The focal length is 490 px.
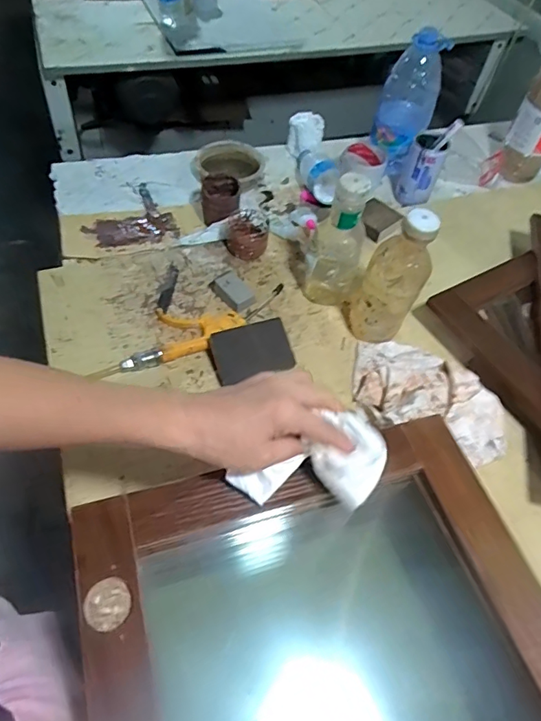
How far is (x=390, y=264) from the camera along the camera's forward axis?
0.598 m

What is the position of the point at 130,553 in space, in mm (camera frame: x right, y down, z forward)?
(-108, 148, 385)

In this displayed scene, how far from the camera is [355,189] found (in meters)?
0.586

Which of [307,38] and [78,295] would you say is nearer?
[78,295]

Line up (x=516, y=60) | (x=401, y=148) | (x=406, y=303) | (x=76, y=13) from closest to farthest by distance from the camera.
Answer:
(x=406, y=303)
(x=401, y=148)
(x=76, y=13)
(x=516, y=60)

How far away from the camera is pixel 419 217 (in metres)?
0.552

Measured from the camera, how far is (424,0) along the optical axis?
149.1cm

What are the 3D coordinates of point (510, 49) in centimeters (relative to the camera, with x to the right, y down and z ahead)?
(69.8, -90.6, 142.5)

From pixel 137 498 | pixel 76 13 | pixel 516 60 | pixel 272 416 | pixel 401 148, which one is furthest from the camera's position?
pixel 516 60

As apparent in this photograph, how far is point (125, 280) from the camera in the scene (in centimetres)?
73.1

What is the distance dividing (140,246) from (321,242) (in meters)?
0.311

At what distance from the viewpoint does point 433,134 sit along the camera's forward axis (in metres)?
0.861

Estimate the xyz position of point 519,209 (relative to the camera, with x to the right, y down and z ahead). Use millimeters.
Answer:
(468, -285, 940)

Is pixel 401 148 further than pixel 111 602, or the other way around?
pixel 401 148

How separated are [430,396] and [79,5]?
1.313m

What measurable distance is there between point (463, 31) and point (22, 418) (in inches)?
63.08

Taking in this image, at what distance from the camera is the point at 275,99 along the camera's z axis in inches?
62.71

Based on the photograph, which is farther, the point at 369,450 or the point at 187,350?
the point at 187,350

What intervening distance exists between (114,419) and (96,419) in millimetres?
14

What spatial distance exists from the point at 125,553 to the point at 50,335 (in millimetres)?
377

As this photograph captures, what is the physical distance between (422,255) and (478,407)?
0.196m

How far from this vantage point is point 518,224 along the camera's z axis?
0.911 metres

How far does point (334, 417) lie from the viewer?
42.3 cm
